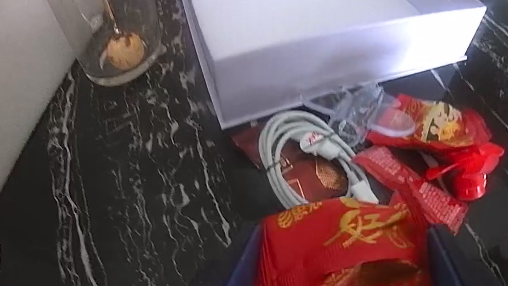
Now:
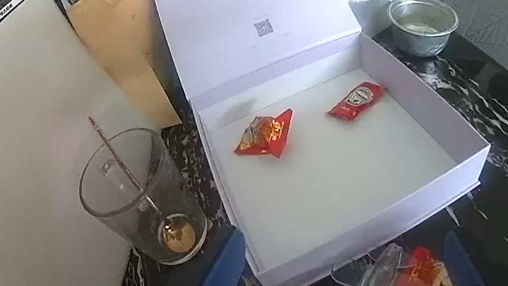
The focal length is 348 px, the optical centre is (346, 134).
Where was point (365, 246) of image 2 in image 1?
[340, 79]
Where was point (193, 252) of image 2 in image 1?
[135, 72]
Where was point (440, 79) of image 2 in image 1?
out of view
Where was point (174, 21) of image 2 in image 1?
out of view
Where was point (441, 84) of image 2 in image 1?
out of view
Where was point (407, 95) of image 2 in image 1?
out of view
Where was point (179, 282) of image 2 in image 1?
on the gripper
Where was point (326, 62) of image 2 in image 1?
out of view
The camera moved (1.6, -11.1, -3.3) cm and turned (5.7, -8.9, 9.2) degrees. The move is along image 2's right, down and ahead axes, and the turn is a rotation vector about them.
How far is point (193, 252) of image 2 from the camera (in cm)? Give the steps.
Match in image 1: (135, 72)
Lens distortion: too large to triangulate
Depth by eye: about 28.9 cm
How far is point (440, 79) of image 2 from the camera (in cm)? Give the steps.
Match in image 1: out of view, so can't triangulate
Depth by eye: about 43.9 cm
